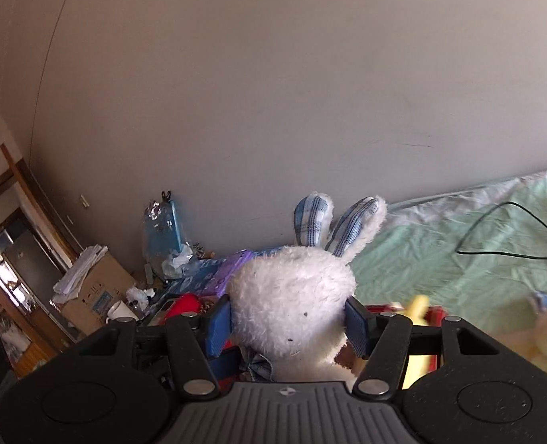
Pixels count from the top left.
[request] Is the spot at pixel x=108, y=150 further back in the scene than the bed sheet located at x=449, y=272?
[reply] Yes
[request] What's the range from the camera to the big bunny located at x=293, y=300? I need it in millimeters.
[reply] 116 millimeters.
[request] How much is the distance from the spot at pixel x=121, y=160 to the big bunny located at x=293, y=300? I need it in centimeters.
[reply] roughly 117.1 centimeters
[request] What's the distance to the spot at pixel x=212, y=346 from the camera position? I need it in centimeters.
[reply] 9.3 centimeters, roughly.
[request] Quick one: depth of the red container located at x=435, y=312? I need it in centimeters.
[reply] The camera is 22.7 centimeters from the red container located at x=435, y=312.
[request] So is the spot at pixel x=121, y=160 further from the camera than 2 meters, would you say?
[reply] No
